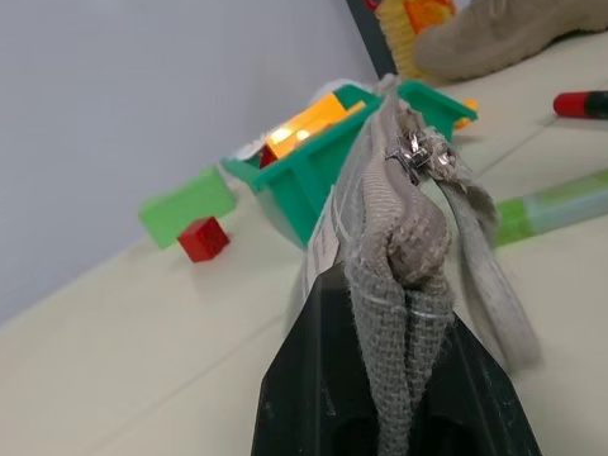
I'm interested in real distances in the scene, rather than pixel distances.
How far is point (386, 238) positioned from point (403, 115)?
0.069m

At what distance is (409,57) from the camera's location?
638 mm

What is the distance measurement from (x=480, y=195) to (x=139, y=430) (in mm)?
257

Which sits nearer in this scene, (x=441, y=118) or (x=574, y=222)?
(x=574, y=222)

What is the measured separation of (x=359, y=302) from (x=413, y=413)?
0.050ft

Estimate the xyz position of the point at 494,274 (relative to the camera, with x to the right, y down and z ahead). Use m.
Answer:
(0.046, 0.011, 0.119)

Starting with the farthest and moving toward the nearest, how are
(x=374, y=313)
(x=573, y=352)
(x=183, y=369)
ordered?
(x=183, y=369), (x=573, y=352), (x=374, y=313)

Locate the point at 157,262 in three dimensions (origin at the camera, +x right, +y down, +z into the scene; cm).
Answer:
(-15.5, 3.7, 53.8)

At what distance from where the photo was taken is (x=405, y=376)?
6.0 centimetres

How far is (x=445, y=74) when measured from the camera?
0.556m

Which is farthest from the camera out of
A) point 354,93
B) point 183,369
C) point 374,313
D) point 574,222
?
point 354,93

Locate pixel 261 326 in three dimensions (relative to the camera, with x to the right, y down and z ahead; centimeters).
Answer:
(-2.7, 6.3, 32.2)

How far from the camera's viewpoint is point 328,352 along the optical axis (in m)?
0.063

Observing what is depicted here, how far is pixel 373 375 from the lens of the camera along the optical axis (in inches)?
2.37

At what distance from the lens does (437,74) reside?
563mm

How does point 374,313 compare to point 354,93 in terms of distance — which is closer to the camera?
point 374,313

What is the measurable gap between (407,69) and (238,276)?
15.34 inches

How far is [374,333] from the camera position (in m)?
0.061

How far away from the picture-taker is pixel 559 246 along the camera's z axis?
242mm

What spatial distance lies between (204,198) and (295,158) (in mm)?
238

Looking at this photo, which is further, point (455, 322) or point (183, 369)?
point (183, 369)

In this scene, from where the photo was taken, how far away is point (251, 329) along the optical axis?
0.323 m

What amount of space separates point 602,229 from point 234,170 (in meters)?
0.259
